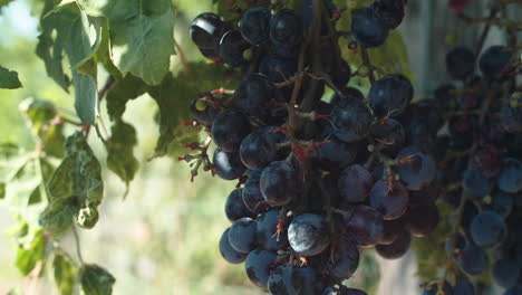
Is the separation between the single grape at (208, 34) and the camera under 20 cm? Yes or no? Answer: No.
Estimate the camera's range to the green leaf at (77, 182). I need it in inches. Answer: Approximately 13.5 in.
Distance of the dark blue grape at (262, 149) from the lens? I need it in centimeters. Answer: Approximately 28.4 cm.
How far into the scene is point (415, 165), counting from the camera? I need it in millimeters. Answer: Approximately 293 mm.
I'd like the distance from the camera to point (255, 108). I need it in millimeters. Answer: Approximately 294 mm.
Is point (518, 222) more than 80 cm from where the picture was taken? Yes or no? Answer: No.
